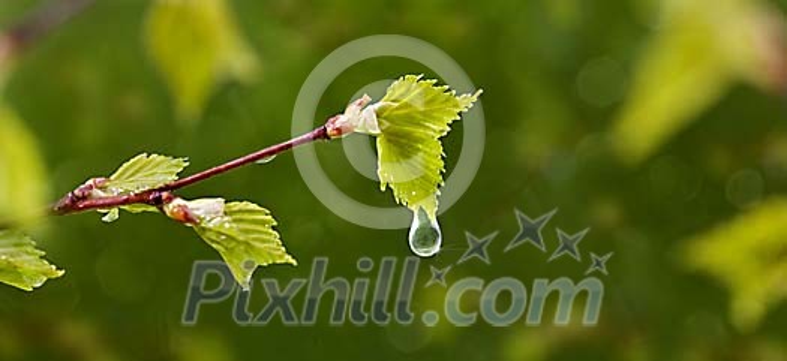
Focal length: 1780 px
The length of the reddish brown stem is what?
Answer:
around 28 mm
